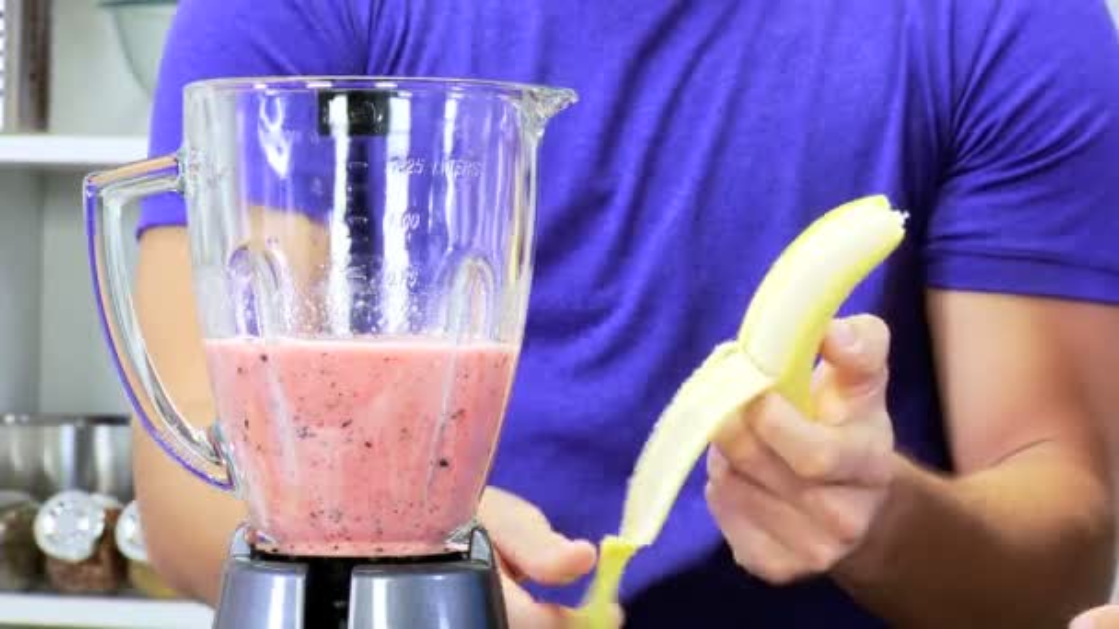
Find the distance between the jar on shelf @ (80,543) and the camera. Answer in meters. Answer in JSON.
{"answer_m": 2.36}

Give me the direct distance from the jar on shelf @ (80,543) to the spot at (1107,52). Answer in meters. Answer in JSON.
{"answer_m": 1.10}

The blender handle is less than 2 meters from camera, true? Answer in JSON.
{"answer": true}

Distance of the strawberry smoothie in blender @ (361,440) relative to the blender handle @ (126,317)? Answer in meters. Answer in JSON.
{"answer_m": 0.11}

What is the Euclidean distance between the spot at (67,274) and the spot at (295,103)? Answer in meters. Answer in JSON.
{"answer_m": 1.62}

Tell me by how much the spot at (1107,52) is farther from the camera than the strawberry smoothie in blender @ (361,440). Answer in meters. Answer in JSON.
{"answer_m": 0.49}

